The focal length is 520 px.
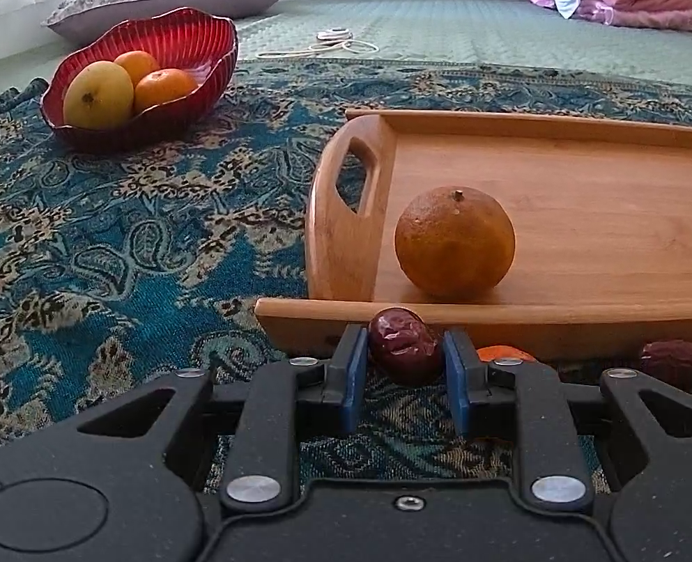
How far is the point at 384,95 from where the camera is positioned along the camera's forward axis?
523mm

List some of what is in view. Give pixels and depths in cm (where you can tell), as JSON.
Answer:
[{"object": "large dull orange", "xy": [455, 242], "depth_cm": 20.7}, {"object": "wrinkled dark red date", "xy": [403, 350], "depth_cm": 14.2}, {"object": "wooden tray", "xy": [621, 206], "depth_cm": 29.3}, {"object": "green mat", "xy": [480, 30]}, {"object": "red ribbed bowl", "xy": [182, 43], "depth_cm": 55.2}, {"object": "teal paisley cloth", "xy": [63, 261], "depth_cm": 29.3}]

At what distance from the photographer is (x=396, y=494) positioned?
0.212 ft

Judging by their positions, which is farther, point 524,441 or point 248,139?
point 248,139

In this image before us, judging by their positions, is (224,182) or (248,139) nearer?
(224,182)

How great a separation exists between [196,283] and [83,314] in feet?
0.199

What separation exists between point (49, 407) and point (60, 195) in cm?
23.5

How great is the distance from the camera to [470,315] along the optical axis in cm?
19.6

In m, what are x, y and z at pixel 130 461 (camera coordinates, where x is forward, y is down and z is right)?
(0.069, 0.027, -0.032)

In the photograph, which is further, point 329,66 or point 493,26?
point 493,26

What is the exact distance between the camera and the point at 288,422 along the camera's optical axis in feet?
0.274

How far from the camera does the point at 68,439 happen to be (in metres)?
0.072

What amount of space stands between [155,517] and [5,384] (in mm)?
201

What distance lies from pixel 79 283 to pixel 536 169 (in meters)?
0.307

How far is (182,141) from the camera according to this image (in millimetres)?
449

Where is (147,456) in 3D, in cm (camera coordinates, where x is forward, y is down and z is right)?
(7.1, 2.7, -3.0)

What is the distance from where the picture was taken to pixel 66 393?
20.1 centimetres

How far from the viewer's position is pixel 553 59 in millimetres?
720
